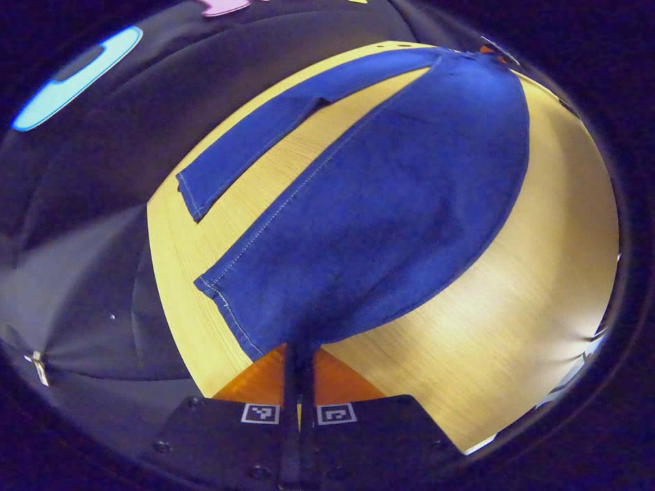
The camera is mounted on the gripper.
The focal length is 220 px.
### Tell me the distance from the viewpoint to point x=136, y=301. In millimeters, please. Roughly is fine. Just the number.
357

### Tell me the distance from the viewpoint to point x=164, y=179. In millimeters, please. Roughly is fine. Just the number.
359

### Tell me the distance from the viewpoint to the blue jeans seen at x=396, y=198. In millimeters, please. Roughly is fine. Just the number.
162

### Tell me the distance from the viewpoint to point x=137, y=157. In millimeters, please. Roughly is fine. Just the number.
260

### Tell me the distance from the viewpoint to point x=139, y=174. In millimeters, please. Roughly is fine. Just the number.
294

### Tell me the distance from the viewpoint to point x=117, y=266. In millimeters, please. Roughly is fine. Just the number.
322

